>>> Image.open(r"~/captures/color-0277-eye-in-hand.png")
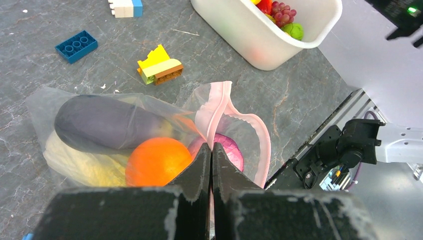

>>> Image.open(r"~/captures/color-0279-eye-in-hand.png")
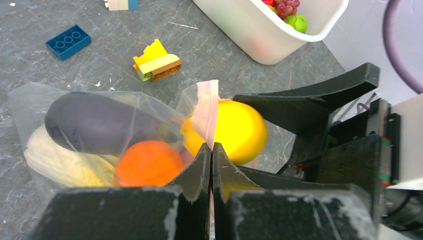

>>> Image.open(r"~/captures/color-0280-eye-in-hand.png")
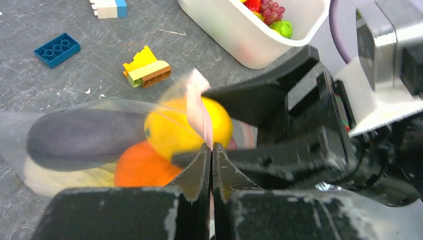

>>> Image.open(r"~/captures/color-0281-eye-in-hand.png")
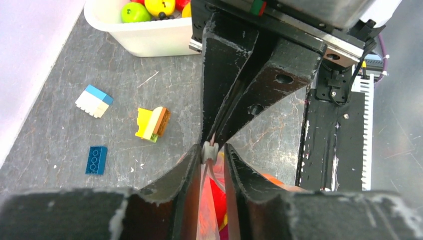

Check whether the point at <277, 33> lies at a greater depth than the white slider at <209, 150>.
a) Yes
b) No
b

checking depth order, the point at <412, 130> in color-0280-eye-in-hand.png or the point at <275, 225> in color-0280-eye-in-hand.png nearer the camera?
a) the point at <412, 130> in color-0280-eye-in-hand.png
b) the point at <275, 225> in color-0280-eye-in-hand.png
b

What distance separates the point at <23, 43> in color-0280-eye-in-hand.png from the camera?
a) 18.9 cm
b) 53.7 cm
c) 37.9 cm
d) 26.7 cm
c

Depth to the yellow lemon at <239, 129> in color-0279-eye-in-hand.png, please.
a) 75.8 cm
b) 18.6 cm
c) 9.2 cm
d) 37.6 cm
b

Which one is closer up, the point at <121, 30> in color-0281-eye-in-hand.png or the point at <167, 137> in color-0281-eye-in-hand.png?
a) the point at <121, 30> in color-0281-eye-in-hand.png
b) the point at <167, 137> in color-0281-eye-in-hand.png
a

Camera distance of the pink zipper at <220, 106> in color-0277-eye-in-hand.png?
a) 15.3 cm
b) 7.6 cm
a

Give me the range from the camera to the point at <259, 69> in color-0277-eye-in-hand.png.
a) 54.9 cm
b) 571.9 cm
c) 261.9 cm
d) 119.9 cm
a

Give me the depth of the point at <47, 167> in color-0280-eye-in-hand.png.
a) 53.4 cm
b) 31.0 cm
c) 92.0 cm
b

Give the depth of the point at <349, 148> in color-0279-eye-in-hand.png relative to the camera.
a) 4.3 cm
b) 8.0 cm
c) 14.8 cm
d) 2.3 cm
c

